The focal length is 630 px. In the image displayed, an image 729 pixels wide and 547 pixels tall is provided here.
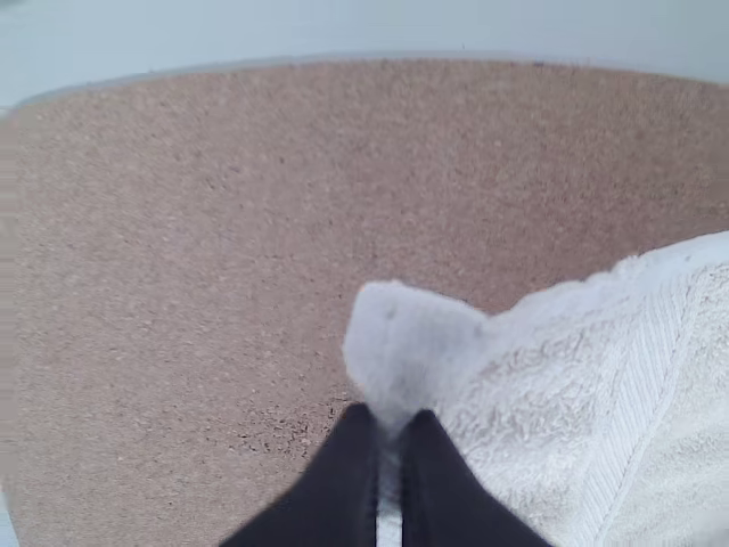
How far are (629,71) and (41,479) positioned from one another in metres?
0.269

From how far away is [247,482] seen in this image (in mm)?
204

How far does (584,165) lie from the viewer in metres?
0.200

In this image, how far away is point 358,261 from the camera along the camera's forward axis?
0.198 m

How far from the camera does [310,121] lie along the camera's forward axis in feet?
0.629

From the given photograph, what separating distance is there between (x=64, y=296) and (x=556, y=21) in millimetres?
196

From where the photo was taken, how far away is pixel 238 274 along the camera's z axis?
0.196 meters

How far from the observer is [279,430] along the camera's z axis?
0.665 ft

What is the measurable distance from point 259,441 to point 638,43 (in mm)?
194

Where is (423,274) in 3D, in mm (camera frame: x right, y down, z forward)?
(10, -3, 200)

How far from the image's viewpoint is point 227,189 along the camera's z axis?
0.631ft

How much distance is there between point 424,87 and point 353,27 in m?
0.031

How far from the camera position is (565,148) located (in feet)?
0.653

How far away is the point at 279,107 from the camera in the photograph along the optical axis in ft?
0.624

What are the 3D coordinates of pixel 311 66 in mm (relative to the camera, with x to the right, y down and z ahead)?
(-26, -70, 189)

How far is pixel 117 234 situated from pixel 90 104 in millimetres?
47

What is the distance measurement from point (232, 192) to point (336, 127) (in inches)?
1.52

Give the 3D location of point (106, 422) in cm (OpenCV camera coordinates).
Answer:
(-10.2, 4.9, 19.8)
